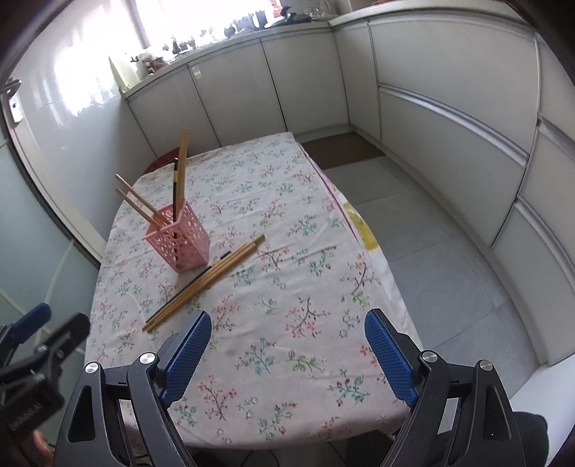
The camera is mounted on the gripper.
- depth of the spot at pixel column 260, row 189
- Around 18.3 inches
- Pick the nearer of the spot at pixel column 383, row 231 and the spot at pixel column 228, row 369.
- The spot at pixel column 228, row 369
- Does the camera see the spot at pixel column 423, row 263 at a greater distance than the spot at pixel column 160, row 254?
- Yes
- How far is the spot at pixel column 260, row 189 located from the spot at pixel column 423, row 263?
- Around 20.5 inches
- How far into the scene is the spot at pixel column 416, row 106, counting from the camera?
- Around 21.9 inches
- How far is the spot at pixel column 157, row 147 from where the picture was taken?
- Around 40.6 inches
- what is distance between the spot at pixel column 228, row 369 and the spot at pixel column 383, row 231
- Around 25.7 inches
